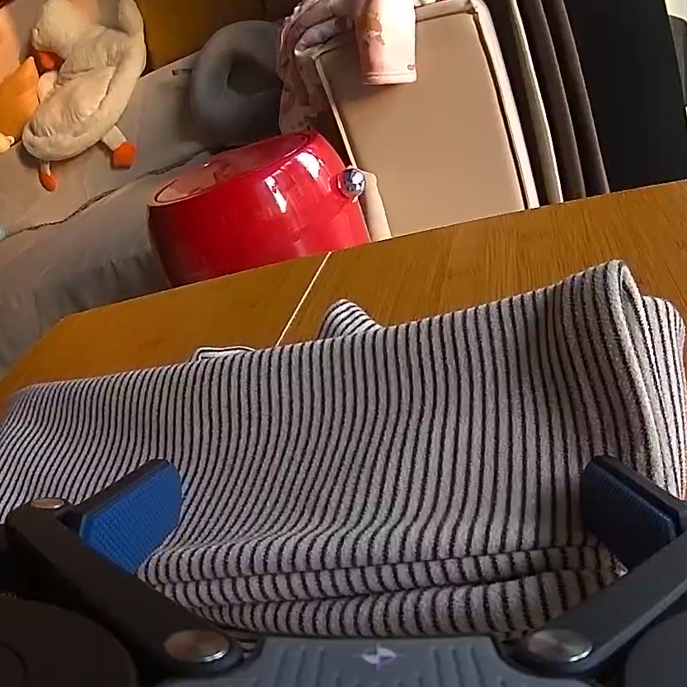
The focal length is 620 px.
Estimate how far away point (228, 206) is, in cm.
64.7
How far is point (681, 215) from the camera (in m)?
0.314
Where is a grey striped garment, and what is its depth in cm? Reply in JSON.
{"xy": [378, 480], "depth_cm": 17.3}
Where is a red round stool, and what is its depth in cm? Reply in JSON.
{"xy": [281, 197], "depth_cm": 65.6}
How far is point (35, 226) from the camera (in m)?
1.725
